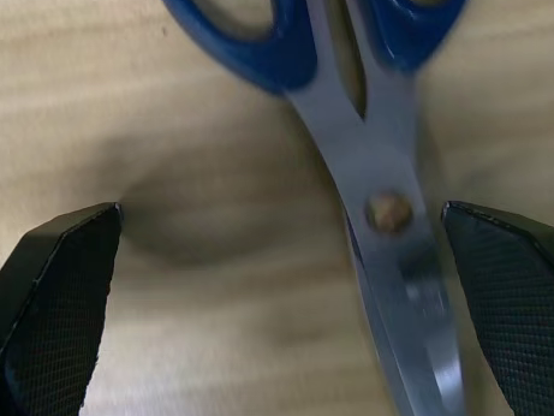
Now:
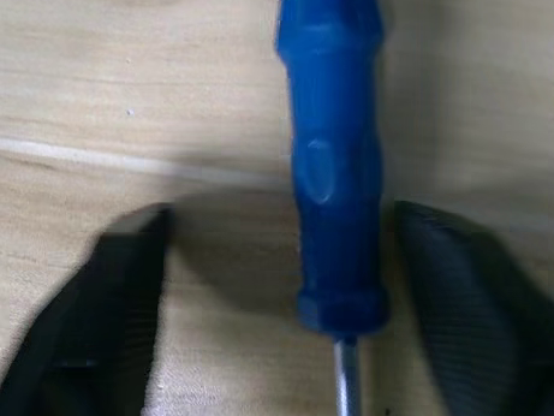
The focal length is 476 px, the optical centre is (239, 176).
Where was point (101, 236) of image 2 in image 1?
on the gripper
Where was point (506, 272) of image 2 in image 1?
on the gripper
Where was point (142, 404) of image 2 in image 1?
on the gripper
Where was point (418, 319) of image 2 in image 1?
on the gripper
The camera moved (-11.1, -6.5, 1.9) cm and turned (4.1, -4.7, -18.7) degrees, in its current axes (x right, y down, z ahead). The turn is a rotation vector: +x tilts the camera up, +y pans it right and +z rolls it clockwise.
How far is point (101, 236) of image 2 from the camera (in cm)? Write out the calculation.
Match in image 1: it moves with the camera, so can't triangulate
Depth ~ 9.0 cm
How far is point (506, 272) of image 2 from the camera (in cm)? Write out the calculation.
Match in image 1: it moves with the camera, so can't triangulate
Depth ~ 6.9 cm
